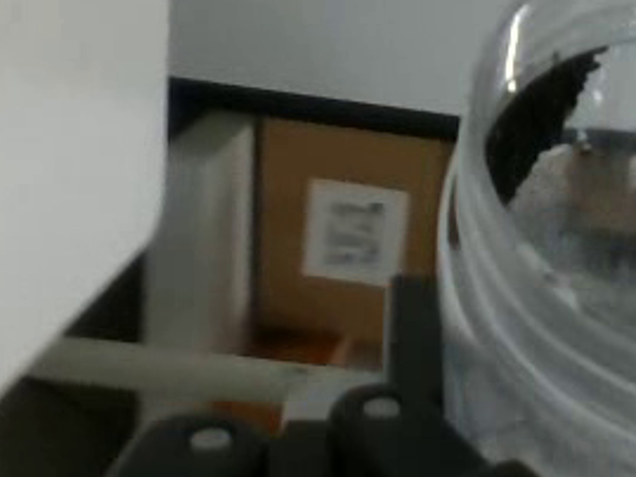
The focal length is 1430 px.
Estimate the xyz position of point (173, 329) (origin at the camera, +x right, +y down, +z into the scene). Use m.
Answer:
(-0.125, 0.079, 1.264)

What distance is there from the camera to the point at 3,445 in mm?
1442

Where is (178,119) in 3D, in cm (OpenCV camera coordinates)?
(-12.8, -11.0, 132.5)

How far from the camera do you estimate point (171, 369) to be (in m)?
1.198

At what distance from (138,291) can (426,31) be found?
17.32 inches

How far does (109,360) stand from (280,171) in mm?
253

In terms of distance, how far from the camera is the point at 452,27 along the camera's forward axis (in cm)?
110.3

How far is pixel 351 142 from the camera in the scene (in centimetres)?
131.3

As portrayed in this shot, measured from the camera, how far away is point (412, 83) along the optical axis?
113.6 cm

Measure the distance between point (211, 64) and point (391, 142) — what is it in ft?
0.695

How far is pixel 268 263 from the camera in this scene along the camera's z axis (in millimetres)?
1393

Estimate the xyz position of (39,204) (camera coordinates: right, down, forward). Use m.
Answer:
(-0.125, -0.016, 0.653)

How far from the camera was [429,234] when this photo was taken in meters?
1.327

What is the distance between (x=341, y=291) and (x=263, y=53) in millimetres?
315

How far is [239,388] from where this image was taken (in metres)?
1.179

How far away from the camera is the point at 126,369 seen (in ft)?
3.961
